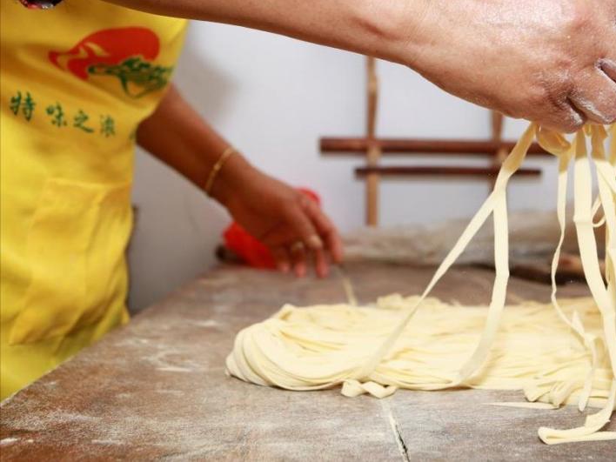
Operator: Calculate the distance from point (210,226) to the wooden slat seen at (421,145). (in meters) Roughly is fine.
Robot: 0.4 m
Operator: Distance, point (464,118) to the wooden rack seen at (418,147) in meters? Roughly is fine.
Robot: 0.1 m
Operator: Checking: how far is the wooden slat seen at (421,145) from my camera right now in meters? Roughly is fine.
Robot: 1.5 m
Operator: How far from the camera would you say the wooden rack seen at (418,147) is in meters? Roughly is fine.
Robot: 1.5 m
